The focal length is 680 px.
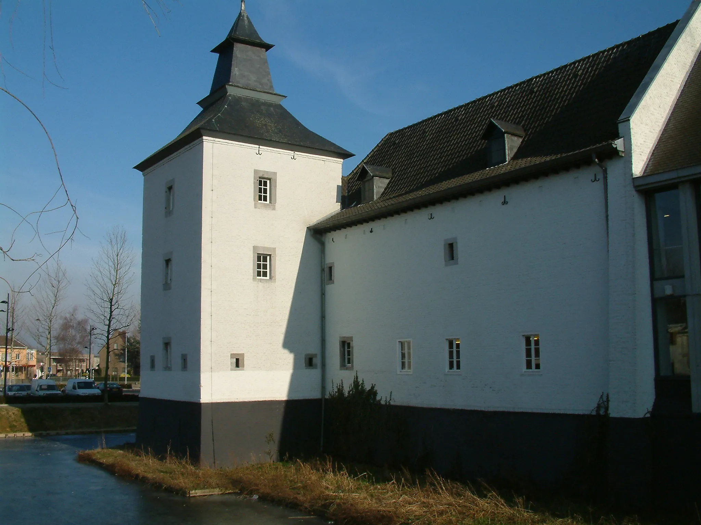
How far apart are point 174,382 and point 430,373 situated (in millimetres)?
8262

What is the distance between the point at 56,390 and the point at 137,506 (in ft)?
119

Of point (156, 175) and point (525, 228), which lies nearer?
point (525, 228)

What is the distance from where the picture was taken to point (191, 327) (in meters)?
20.2

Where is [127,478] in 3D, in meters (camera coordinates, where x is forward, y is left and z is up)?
(18.91, 6.22, -6.03)

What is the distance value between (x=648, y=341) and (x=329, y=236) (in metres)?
11.4

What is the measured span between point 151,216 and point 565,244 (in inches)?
584

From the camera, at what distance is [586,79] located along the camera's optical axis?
1727cm

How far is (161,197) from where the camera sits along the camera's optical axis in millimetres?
23109

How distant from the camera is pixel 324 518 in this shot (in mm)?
13797

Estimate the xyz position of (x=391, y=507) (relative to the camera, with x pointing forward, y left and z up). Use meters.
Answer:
(13.12, -0.79, -4.75)

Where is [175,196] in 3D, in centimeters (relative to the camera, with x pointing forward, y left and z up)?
(2205, 568, 215)

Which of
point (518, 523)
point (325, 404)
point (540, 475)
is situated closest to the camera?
point (518, 523)

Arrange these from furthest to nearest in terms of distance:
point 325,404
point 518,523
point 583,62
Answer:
point 325,404
point 583,62
point 518,523

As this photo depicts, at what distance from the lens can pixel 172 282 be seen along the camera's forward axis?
21766mm

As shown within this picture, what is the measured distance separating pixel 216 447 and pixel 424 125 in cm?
1234

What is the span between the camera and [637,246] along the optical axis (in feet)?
43.6

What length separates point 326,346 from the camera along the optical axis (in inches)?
859

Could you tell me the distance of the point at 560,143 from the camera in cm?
1590

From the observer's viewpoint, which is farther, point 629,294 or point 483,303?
point 483,303

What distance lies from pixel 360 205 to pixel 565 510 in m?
12.0

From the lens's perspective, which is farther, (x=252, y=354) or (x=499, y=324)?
(x=252, y=354)

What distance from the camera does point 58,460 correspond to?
23078 millimetres
